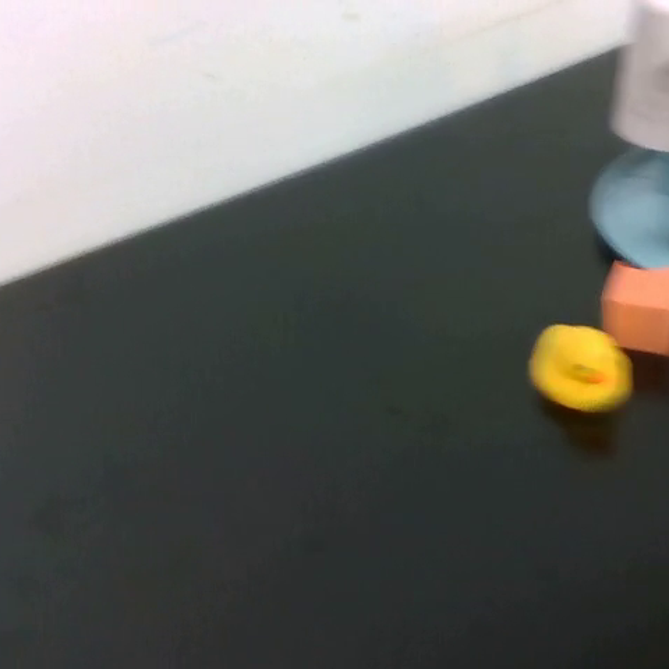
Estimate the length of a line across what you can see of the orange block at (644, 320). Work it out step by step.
Real size ~ 4.7 cm
Opposite edges: (642, 350), (650, 270)
Size in the image = sqrt((650 - 642)**2 + (350 - 270)**2) = 80 px
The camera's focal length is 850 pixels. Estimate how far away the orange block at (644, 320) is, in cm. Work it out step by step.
Distance from the camera = focal length * real size / size in the image = 850 * 4.7 / 80 = 49.9 cm
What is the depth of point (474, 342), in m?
0.51
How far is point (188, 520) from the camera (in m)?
0.43
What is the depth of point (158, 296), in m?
0.57
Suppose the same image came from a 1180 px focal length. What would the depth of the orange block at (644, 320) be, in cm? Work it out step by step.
Distance from the camera = focal length * real size / size in the image = 1180 * 4.7 / 80 = 69.3 cm
